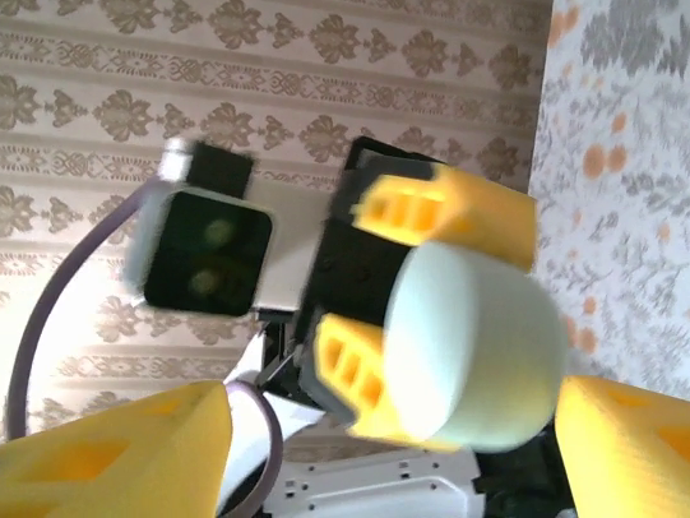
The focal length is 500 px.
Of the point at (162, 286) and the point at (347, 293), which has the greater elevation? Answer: the point at (162, 286)
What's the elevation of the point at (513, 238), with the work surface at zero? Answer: 11.4 inches
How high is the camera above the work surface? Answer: 13.8 inches
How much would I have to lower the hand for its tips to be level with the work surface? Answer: 12.8 inches
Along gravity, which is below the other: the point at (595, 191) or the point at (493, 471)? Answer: the point at (595, 191)
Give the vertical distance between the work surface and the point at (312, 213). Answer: 13.2 inches
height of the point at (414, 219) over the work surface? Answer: 12.2 inches
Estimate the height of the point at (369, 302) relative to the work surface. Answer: 12.3 inches
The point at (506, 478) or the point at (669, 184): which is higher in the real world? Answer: the point at (506, 478)
